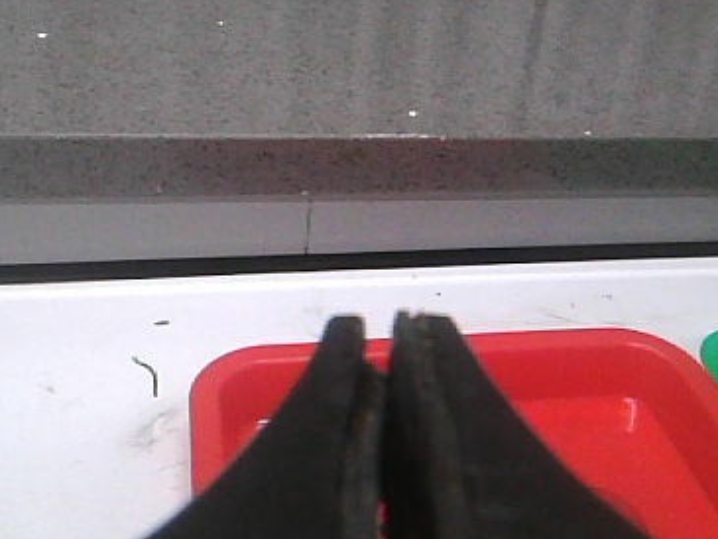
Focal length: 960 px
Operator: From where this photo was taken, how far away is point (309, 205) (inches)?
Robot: 23.4 inches
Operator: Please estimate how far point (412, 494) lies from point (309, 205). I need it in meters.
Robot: 0.502 meters
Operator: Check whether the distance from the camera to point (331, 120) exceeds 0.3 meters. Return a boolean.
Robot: True
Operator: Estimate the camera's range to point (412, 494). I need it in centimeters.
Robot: 9.7 centimeters
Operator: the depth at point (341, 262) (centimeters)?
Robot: 62.5 centimeters
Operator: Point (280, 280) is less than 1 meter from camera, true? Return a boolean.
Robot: True
